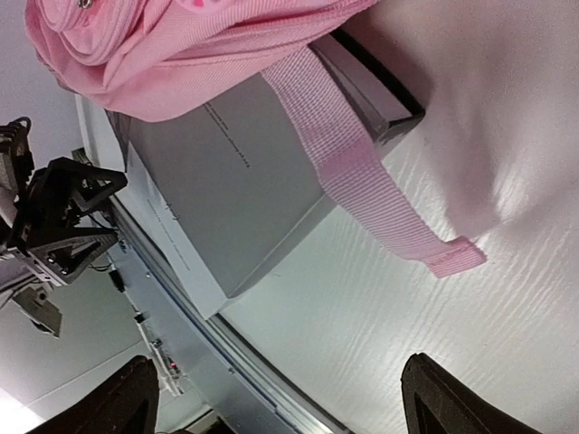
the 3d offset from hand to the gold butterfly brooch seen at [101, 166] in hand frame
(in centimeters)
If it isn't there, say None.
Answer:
None
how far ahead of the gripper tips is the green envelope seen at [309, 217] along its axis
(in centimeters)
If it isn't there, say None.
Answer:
None
